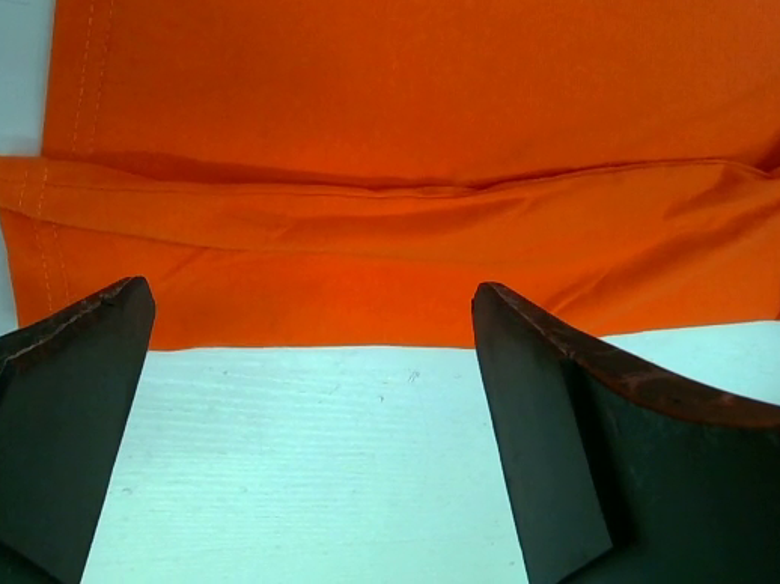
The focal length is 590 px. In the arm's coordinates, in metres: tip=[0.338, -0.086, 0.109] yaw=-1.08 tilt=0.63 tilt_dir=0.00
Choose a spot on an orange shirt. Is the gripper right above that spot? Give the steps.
Orange shirt: at (357, 91)
Where the gripper would land: (244, 201)
Error right in the picture ≈ 0.047 m
Error up in the picture ≈ 0.039 m
Picture right, in the arm's axes = (cos(yaw), sin(yaw)) = (cos(-1.08), sin(-1.08)) = (0.471, -0.882)
Picture up, in the arm's axes = (-sin(yaw), cos(yaw)) = (0.882, 0.471)
Move = error right * picture right + error up * picture up = 0.047 * (0.471, -0.882) + 0.039 * (0.882, 0.471) = (0.057, -0.023) m
New position = tip + move = (0.338, -0.086) + (0.057, -0.023) = (0.395, -0.109) m
Length of the move = sqrt(0.057^2 + (-0.023)^2) = 0.061 m
Lined up (within 0.02 m)? 0.061 >= 0.02, so no
